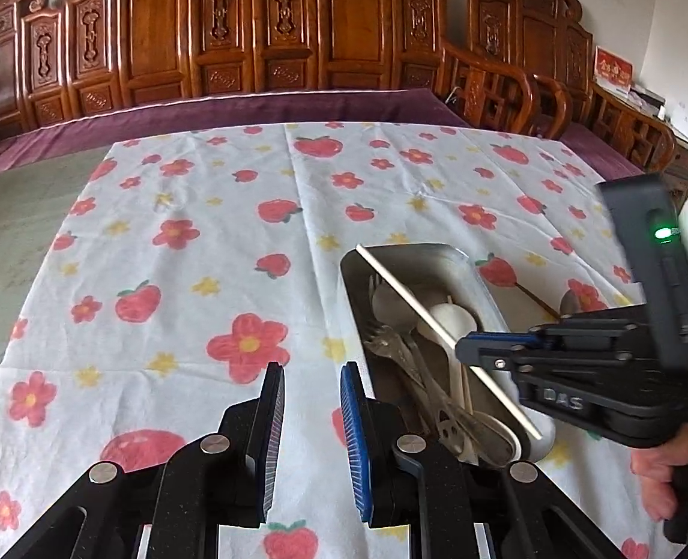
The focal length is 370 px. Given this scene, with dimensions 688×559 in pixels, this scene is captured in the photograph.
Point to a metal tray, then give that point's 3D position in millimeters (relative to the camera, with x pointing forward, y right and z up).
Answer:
(481, 288), at (302, 119, -8)

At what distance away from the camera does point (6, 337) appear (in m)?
0.26

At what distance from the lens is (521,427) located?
9.04 inches

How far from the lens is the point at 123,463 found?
211 mm

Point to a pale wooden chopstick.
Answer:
(410, 301)

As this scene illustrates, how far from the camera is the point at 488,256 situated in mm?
412

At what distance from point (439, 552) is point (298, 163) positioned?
0.53m

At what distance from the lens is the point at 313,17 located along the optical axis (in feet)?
3.36

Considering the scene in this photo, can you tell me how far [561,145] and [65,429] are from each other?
1.03 m

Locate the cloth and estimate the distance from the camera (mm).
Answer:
(205,210), 429 mm

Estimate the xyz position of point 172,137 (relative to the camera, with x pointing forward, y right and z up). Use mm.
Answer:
(583, -308, 260)

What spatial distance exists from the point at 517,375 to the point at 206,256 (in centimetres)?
31.9

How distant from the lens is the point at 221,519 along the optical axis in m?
0.06

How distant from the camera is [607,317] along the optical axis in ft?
0.61

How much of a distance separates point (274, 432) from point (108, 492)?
0.04 metres

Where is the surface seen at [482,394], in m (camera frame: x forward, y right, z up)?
(0.283, 0.117, -0.095)

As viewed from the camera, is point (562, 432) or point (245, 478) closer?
point (245, 478)

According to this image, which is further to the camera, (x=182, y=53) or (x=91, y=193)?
(x=182, y=53)

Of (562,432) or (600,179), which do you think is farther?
(600,179)

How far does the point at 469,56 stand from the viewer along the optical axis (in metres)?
0.98
